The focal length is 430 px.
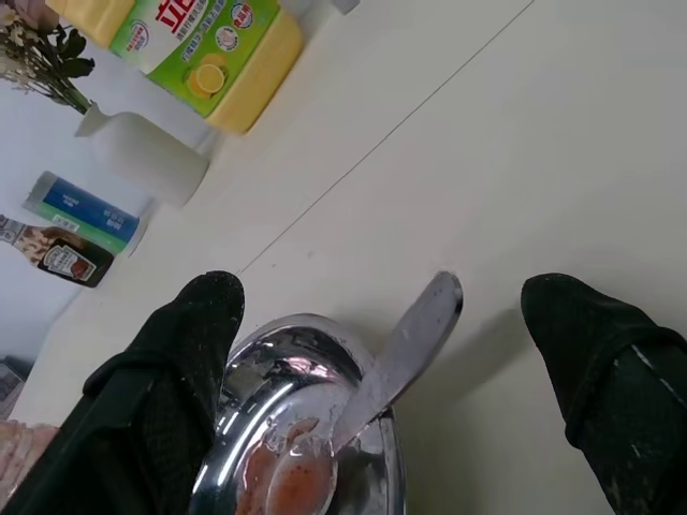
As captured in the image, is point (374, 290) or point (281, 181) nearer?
point (374, 290)

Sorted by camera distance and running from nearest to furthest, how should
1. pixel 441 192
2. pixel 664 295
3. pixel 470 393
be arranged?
pixel 664 295 → pixel 470 393 → pixel 441 192

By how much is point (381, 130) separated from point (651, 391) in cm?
21.1

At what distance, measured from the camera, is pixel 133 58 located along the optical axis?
1.271 feet

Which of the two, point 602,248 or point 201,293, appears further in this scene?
point 602,248

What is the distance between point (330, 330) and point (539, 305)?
80mm

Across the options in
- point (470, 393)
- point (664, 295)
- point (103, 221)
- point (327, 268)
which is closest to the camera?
point (664, 295)

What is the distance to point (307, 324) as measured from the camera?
16.8cm

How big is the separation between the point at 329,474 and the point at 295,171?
21.9cm

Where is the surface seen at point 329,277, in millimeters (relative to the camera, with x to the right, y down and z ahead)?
(-4, 9, 214)

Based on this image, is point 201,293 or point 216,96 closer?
point 201,293

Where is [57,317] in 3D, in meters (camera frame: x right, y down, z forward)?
(-0.570, 0.117, 0.858)

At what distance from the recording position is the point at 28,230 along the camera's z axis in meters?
0.65

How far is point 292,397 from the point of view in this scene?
0.600 ft

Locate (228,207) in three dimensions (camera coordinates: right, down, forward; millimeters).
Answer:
(-100, -48, 390)

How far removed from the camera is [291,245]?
26.4 centimetres

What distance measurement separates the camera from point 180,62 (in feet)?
1.30

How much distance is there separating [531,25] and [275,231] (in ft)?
0.61

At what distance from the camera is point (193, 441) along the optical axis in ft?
0.24

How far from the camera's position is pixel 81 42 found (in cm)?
42.2

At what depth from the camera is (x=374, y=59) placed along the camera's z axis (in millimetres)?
305

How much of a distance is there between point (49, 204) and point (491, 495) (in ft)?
2.07

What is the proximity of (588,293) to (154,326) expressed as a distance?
0.264ft
